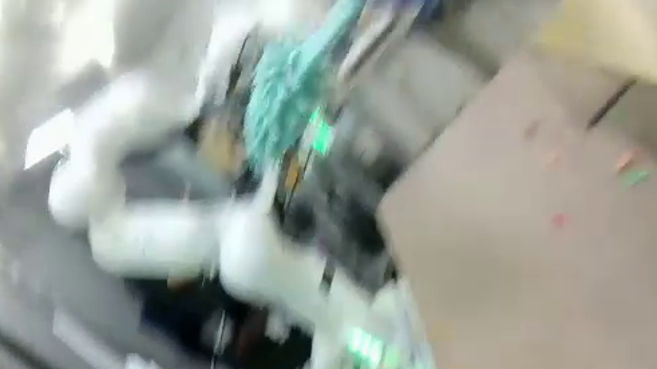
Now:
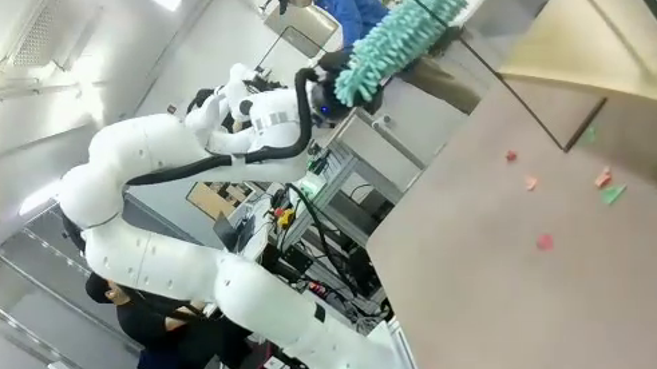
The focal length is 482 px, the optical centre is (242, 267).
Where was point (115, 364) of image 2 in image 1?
[118, 314]
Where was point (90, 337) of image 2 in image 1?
[93, 286]
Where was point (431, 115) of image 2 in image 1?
[446, 78]
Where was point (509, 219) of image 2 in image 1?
[525, 196]
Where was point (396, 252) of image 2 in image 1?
[407, 218]
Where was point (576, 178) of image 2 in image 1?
[596, 161]
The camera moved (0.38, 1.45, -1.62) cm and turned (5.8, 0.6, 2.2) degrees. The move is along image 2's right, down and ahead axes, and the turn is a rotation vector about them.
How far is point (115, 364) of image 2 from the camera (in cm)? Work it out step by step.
In image 1: (118, 314)
Lens distortion: small
With the camera's turn undone = (118, 314) rotated by (-5.8, -0.6, -2.2) degrees = (113, 369)
Parallax in y = 369 - 364 = 5 px, too small to triangulate
Depth by eye ≈ 411.2 cm
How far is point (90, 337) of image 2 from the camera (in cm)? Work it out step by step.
In image 1: (93, 286)
Lens distortion: too large to triangulate
Depth by eye ≈ 414.3 cm
